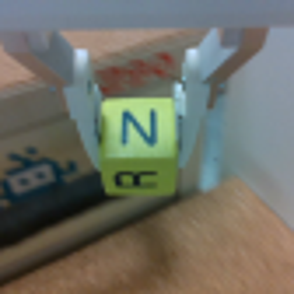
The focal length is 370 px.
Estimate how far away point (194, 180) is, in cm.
51.0
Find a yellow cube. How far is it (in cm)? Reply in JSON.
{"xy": [138, 145], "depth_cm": 18.0}
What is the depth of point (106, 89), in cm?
34.6
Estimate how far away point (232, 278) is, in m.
0.418
